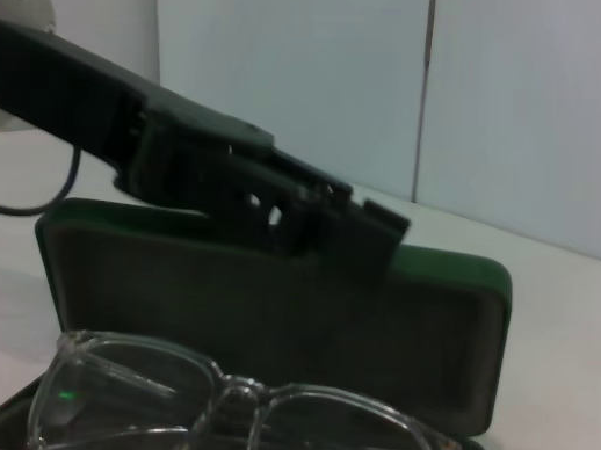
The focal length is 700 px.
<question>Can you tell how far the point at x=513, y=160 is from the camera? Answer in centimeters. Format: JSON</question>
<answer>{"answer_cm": 50.1}</answer>
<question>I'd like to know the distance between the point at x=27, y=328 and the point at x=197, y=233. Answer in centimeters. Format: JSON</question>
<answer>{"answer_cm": 13.9}</answer>
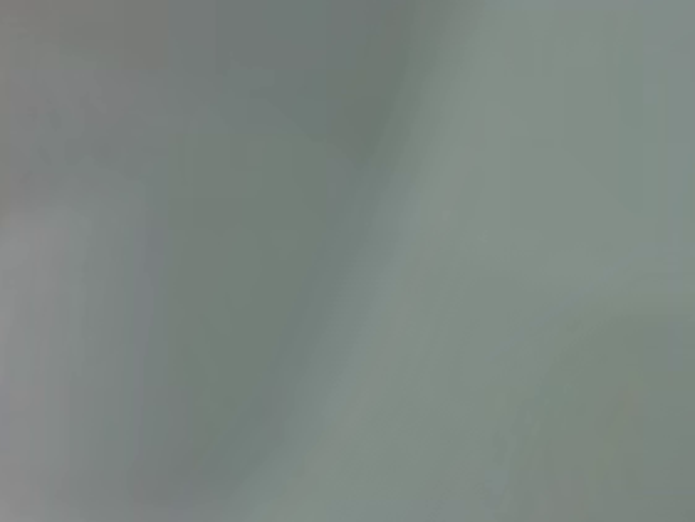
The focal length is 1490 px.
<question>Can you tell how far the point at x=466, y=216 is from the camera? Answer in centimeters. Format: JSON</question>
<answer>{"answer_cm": 30.1}</answer>
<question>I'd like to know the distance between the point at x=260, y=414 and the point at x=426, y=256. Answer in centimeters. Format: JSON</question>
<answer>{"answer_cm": 4.7}</answer>
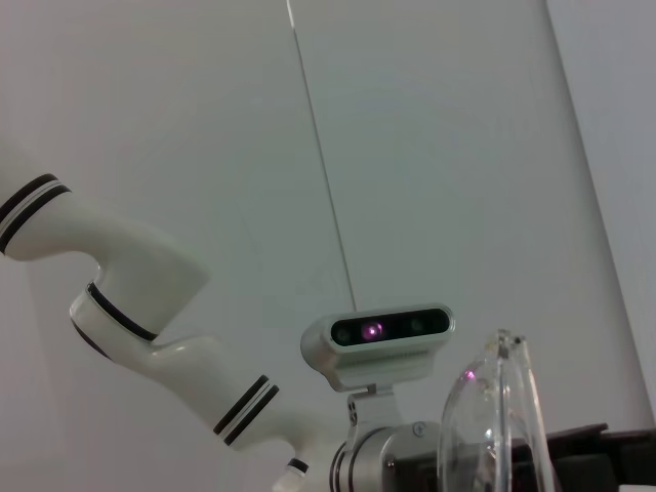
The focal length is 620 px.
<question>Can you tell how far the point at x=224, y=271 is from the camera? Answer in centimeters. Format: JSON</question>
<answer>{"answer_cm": 75.0}</answer>
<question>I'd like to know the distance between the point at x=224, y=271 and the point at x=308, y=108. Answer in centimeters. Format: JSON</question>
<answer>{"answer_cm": 22.5}</answer>
